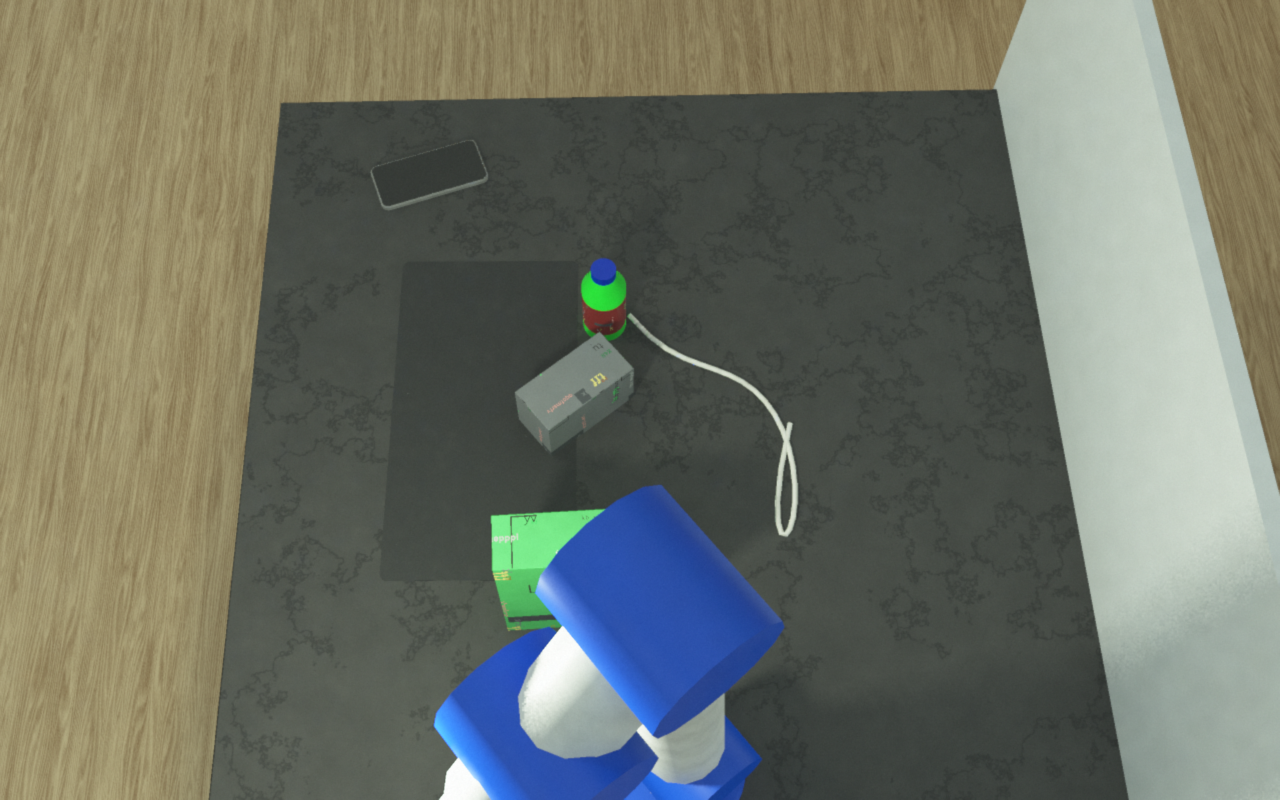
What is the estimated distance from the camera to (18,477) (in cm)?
234.9

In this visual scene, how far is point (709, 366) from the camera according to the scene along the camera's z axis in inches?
66.46

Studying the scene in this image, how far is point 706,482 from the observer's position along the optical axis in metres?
1.63

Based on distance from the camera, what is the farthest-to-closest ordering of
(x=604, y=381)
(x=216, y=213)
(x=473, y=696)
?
1. (x=216, y=213)
2. (x=604, y=381)
3. (x=473, y=696)

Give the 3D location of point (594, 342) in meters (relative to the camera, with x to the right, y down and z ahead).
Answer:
(-0.054, -0.068, 1.621)

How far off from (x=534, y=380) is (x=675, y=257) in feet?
0.94

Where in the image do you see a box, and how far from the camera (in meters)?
(575,393), 1.591 meters

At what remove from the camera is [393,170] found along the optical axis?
1809 millimetres

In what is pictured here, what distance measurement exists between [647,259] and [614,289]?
154 millimetres

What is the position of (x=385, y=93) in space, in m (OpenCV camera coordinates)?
(-0.507, -0.611, 2.722)

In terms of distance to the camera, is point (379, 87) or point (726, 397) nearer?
point (726, 397)

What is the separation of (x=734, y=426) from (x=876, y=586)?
0.26m

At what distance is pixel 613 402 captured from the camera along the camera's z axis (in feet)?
5.39

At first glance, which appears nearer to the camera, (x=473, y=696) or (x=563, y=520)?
(x=473, y=696)

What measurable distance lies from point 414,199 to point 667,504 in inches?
41.30

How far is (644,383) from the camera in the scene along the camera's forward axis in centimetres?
168.3

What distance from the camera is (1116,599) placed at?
149.1cm

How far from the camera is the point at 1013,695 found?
1.52 metres
